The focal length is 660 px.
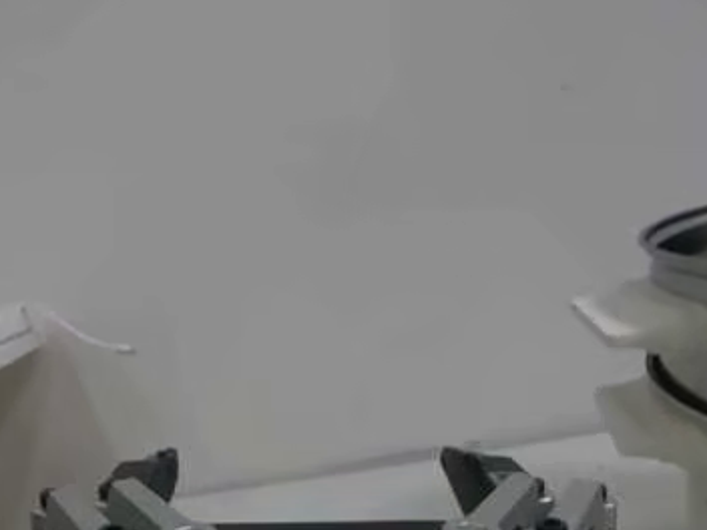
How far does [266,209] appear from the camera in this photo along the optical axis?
644 mm

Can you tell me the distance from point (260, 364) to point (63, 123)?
30.9cm

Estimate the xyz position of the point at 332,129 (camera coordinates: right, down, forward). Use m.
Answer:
(-0.022, -0.127, 0.636)

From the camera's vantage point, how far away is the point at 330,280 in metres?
0.651

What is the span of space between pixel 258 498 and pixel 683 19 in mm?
585

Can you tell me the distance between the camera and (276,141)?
2.091ft

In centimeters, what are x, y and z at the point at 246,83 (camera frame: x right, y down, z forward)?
(-10.3, -17.1, 63.1)

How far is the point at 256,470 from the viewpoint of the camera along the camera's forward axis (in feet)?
2.205

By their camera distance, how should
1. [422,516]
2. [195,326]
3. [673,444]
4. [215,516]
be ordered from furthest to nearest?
[195,326] > [215,516] > [422,516] > [673,444]

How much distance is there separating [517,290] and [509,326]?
35mm

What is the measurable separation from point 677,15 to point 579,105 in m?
0.108

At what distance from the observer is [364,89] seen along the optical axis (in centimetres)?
63.3

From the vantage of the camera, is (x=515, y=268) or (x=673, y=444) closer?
(x=673, y=444)

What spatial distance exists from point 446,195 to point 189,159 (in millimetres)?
248

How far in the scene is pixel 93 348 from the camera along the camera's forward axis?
0.659m

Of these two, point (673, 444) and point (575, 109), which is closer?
point (673, 444)

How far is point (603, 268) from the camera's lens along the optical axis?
65.0 centimetres

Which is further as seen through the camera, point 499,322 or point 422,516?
point 499,322

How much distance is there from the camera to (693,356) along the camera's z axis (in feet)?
1.032

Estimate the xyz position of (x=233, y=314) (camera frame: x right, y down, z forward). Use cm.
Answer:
(-12.1, 4.9, 65.4)

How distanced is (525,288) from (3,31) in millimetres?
563

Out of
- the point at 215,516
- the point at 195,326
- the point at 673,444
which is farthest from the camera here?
the point at 195,326

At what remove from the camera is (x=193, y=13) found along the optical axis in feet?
2.049
